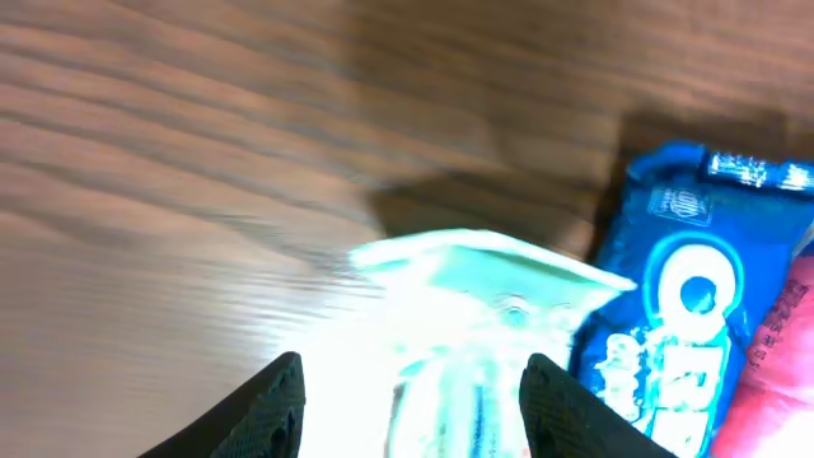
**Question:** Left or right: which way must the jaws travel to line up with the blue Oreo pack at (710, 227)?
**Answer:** Right.

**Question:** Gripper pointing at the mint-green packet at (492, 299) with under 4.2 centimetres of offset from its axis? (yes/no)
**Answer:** Yes.

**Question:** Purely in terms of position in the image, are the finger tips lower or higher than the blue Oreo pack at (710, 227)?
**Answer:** Lower.

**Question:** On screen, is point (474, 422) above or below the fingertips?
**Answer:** Below.

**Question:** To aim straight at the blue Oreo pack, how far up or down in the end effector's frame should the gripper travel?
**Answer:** Up by 2.0 centimetres.

